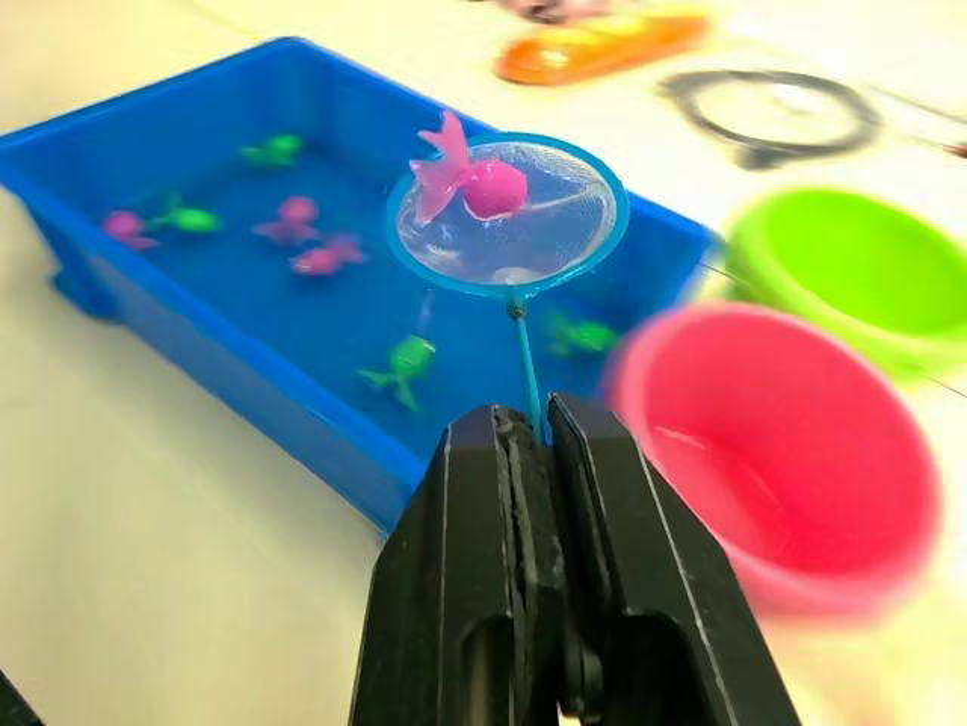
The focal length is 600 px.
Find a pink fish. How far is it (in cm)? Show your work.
Location: (470, 177)
Edges: (413, 168), (507, 163)
Size in the image = √((507 - 413)² + (168 - 163)²) = 94 px
Physical size ≈ 3.1 cm
Depth = focal length × physical size / size in the image = 600 × 3.1 / 94 = 19.8 cm
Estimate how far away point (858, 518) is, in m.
0.21
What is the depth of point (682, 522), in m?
0.06
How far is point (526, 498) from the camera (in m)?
0.07
